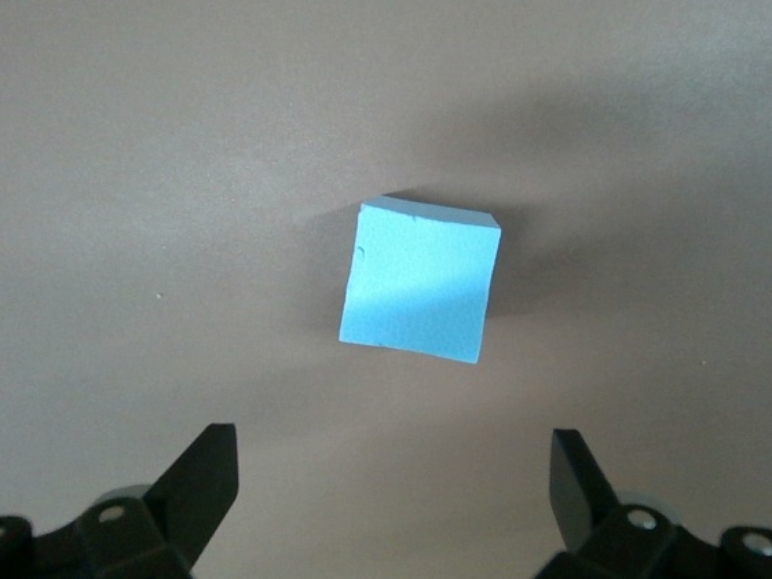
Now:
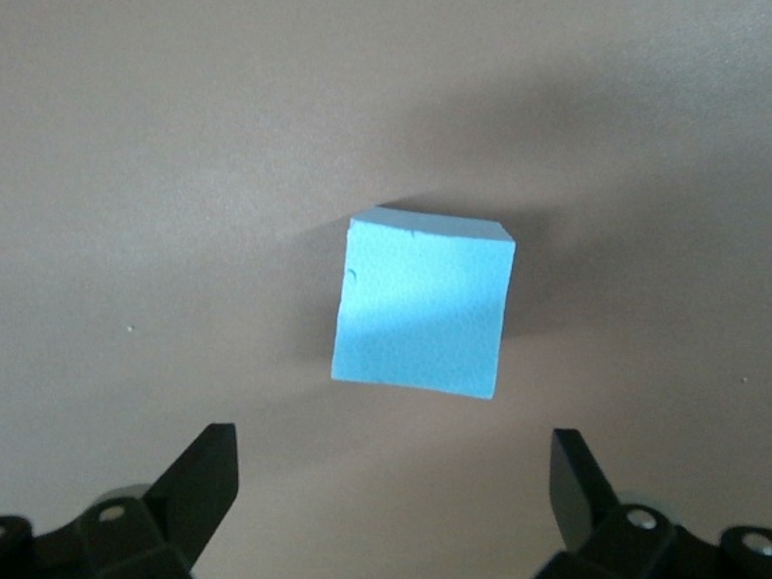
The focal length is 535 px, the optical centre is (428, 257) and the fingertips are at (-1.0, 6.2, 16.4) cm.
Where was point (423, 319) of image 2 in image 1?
[419, 292]
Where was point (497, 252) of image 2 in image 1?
[485, 237]
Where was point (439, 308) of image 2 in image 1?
[434, 283]
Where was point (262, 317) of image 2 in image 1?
[277, 289]
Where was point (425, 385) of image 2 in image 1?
[420, 350]
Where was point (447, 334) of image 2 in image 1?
[440, 306]
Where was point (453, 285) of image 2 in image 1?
[446, 263]
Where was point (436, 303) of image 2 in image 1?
[431, 278]
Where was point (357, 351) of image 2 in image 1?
[362, 318]
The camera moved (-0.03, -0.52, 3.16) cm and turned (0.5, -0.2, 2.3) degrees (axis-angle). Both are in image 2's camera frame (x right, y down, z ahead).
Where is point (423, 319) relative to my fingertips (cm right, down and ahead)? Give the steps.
Match in image 1: (419, 292)
Lens distortion: small
Corrected for the turn = (419, 292) rotated by (-0.5, 0.2, -2.3) degrees = (422, 297)
Shift in y = 297 − 319 = -22 px
Pixels from centre = 297 − 257 = 40 px
Depth = (focal length × move down − pixels from centre × move ahead) ÷ shift = (535 × (-0.52) − 40 × 3.16) ÷ (-22) = (-278.2 − 126.4) ÷ (-22) = -404.6 ÷ (-22) = 18.4 cm
Right of the camera = (x − centre x) × depth ÷ focal length = (423 − 428) × 18.4 ÷ 535 = -0.2 cm
Down from the camera = (y − centre y) × depth ÷ focal length = (319 − 257) × 18.4 ÷ 535 = 2.1 cm
Offset = (right, down, depth) − fingertips = (-0.2, 2.1, 18.4) − (-1.0, 6.2, 16.4) = (0.8, -4.1, 2.0) cm
Between the fingers? no
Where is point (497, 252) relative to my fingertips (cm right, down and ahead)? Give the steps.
Match in image 1: (485, 237)
Lens distortion: small
Corrected for the turn = (485, 237) rotated by (-0.5, 0.2, -2.3) degrees = (486, 239)
Shift in y = 239 − 252 = -13 px
Pixels from centre = 239 − 257 = -18 px
Depth = (focal length × move down − pixels from centre × move ahead) ÷ shift = (535 × (-0.52) − (-18) × 3.16) ÷ (-13) = (-278.2 − (-56.88)) ÷ (-13) = -221.32 ÷ (-13) = 17.0 cm
Right of the camera = (x − centre x) × depth ÷ focal length = (497 − 428) × 17.0 ÷ 535 = 2.2 cm
Down from the camera = (y − centre y) × depth ÷ focal length = (252 − 257) × 17.0 ÷ 535 = -0.2 cm
Offset = (right, down, depth) − fingertips = (2.2, -0.2, 17.0) − (-1.0, 6.2, 16.4) = (3.2, -6.4, 0.6) cm
Between the fingers? no
